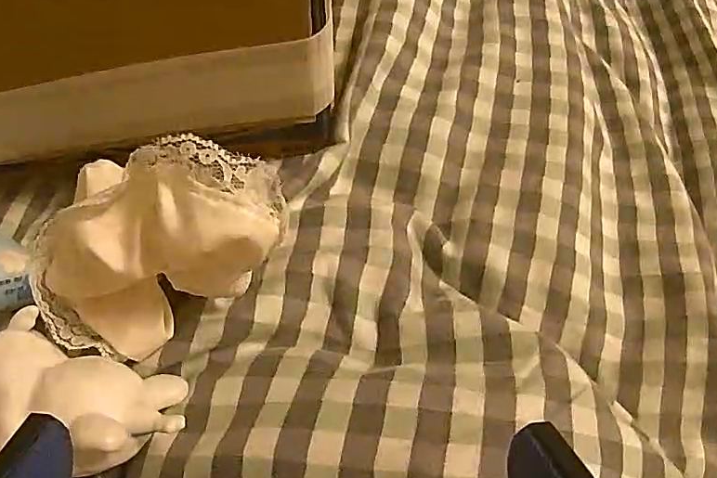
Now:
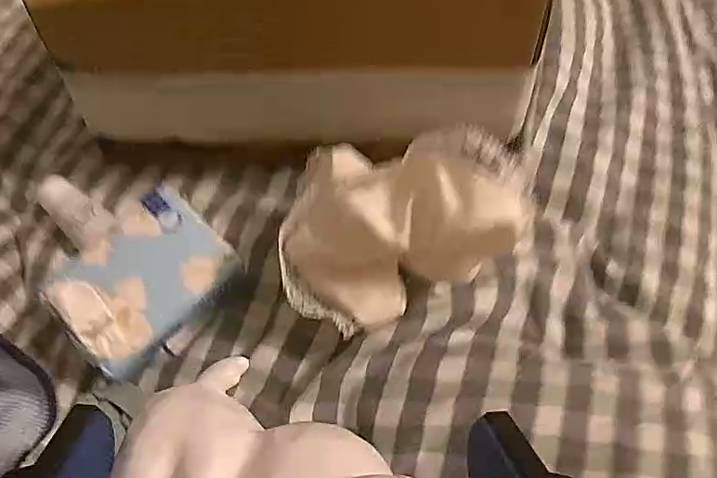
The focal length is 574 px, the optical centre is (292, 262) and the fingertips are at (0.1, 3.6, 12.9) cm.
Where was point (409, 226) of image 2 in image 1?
[140, 249]
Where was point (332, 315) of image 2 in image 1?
[98, 346]
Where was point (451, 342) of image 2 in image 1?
[237, 358]
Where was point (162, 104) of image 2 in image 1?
out of view
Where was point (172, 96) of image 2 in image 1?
out of view
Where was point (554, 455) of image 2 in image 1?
out of view
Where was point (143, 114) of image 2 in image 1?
out of view
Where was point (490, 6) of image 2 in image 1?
out of view
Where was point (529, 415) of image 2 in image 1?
[302, 442]
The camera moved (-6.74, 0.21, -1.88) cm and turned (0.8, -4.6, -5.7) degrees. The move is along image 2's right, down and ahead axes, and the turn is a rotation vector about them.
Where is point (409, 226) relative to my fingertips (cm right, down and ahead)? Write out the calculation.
Same point in image 1: (140, 249)
Lens distortion: small
Without the rotation = (140, 249) rotated by (-0.8, 4.6, 5.7) degrees = (190, 245)
Shift in x = 190 - 409 = -219 px
Pixels from centre = 190 - 292 = -102 px
Depth = (focal length · move right - pixels from centre · move ahead) / shift = (574 · (-6.74) - (-102) · (-1.88)) / (-219) = (-3868.76 - 191.76) / (-219) = -4060.52 / (-219) = 18.5 cm
Right of the camera = (x - centre x) · depth / focal length = (409 - 292) · 18.5 / 574 = 3.8 cm
Down from the camera = (y - centre y) · depth / focal length = (226 - 262) · 18.5 / 574 = -1.2 cm
From the fingertips = (right, down, depth) - fingertips = (3.8, -1.2, 18.5) - (0.1, 3.6, 12.9) = (3.7, -4.8, 5.6) cm
Between the fingers? no
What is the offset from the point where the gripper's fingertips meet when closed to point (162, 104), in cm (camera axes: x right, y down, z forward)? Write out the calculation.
Same point in image 1: out of view, so can't triangulate
Depth ≈ 25.0 cm
Right of the camera ≈ -5.9 cm
Down from the camera ≈ -7.2 cm
From the fingertips = (right, down, depth) - fingertips = (-5.9, -7.2, 25.0) - (0.1, 3.6, 12.9) = (-6.0, -10.8, 12.1) cm
Between the fingers? no
